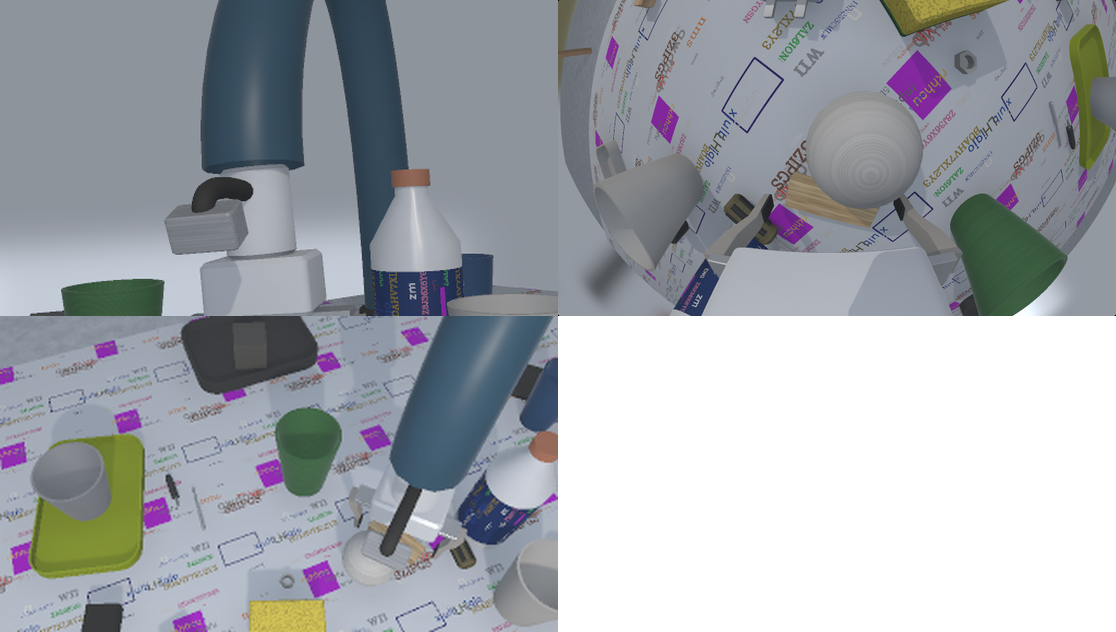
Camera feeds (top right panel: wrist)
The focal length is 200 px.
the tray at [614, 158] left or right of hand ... left
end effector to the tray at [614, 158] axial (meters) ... 0.013
